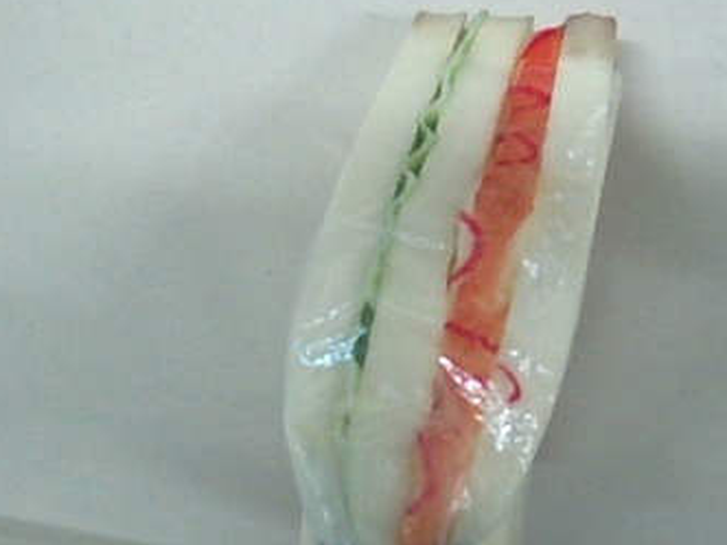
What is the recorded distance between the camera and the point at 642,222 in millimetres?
215

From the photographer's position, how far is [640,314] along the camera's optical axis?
22.3 centimetres

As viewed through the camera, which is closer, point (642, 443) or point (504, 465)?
point (504, 465)

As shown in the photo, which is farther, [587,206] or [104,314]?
[104,314]

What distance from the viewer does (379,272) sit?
157 millimetres

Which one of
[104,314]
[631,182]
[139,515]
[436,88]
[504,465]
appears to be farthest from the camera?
[139,515]

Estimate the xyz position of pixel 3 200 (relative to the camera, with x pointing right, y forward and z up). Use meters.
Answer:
(-0.099, 0.250, 0.020)

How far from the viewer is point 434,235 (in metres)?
0.159

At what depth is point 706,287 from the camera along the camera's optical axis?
0.217 meters

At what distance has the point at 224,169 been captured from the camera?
0.234 metres

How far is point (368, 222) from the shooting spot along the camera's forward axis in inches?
6.44

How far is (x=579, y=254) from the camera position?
6.17 inches

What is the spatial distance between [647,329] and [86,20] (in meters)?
0.168

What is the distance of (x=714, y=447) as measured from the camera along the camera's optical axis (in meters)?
0.231

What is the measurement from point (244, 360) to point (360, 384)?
10.9 cm

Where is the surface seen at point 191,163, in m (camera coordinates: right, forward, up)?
(-0.045, 0.235, 0.029)

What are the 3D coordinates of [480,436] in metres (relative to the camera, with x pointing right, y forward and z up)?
(0.020, 0.146, -0.028)

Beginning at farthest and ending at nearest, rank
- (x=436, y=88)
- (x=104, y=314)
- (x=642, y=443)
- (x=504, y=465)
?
1. (x=104, y=314)
2. (x=642, y=443)
3. (x=436, y=88)
4. (x=504, y=465)

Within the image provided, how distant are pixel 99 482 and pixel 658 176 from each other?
0.630 feet

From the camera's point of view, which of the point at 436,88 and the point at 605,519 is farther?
the point at 605,519

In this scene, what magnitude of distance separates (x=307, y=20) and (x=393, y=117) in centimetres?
5.2
